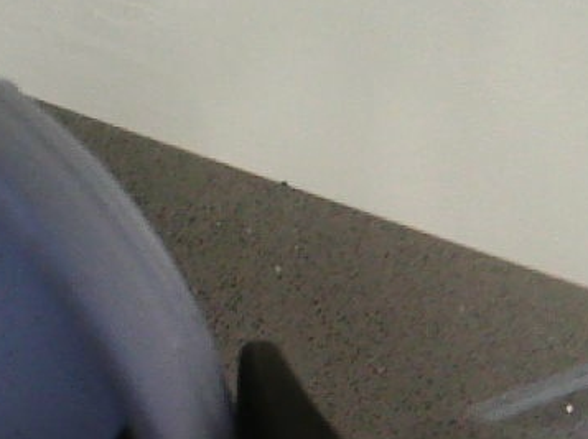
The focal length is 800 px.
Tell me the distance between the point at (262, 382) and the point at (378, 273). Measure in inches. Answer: It's about 15.7 in.
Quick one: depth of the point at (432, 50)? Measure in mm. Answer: Maybe 409 mm.
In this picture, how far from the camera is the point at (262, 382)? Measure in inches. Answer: 4.0 in or so.
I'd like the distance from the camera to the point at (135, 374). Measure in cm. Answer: Close to 9.4 cm.
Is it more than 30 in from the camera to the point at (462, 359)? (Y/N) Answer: N.
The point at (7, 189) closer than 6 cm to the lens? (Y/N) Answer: N.
